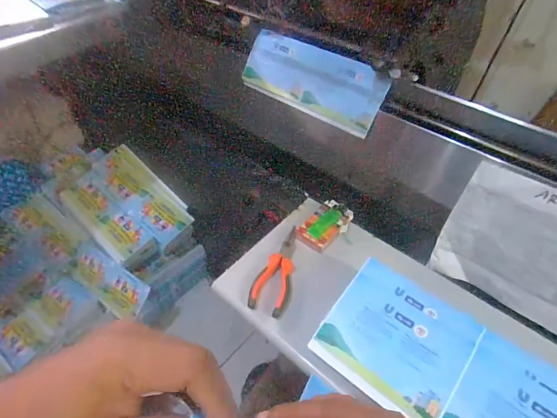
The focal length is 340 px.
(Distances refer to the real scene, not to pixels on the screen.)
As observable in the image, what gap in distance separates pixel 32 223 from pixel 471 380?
1276 millimetres

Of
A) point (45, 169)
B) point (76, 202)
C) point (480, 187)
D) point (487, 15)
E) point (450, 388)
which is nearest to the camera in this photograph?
point (450, 388)

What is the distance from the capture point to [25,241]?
1074 mm

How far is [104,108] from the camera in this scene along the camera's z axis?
1.11 meters

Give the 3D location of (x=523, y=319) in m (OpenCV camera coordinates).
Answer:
(0.400, 0.181, 0.560)

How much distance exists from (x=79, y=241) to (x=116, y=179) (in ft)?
0.70

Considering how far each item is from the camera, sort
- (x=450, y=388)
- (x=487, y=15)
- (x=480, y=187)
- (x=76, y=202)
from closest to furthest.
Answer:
(x=450, y=388), (x=480, y=187), (x=487, y=15), (x=76, y=202)

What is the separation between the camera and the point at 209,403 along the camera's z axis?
0.568 ft

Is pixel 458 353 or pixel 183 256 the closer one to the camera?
pixel 458 353

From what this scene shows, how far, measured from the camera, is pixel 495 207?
1.770 feet

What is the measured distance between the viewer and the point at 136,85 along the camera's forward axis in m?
1.06

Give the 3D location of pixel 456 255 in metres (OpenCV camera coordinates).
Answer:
(0.306, 0.081, 0.591)

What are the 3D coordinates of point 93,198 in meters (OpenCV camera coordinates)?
(-0.547, -0.031, 1.011)

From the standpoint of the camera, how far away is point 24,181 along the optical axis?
115.7 cm

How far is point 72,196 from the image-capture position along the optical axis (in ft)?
3.34

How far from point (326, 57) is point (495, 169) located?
0.35 m

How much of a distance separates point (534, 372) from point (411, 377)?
0.423ft

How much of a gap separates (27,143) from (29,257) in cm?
40.4

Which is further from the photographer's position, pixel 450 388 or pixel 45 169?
pixel 45 169

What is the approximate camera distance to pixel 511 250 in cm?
54.7

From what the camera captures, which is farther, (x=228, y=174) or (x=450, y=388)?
(x=228, y=174)

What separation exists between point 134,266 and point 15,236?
39.0 cm

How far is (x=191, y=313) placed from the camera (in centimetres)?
110.4
